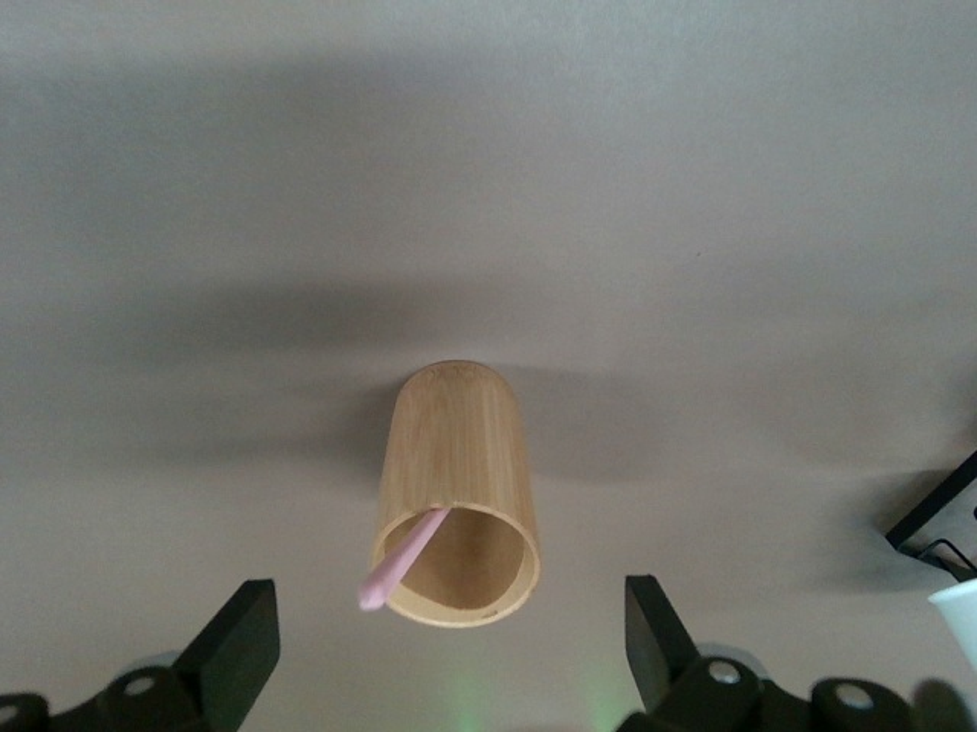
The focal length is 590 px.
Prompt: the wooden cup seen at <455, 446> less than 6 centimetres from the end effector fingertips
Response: no

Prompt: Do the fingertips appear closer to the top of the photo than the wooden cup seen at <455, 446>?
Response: no

